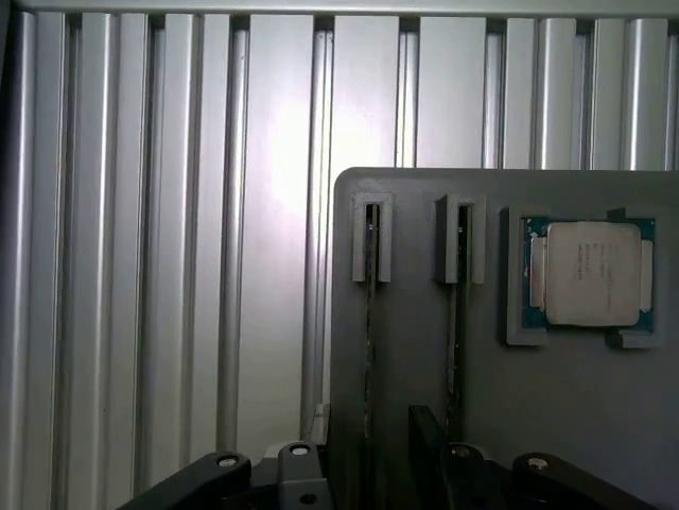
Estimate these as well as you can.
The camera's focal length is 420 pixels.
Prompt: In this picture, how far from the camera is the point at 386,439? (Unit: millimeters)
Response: Close to 184 mm.

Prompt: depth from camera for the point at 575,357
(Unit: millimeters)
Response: It's about 181 mm away.

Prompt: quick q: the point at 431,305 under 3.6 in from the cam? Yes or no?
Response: no

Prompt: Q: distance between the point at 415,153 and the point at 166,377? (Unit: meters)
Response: Best guess: 0.157 m.

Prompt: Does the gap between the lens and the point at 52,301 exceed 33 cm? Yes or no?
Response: no

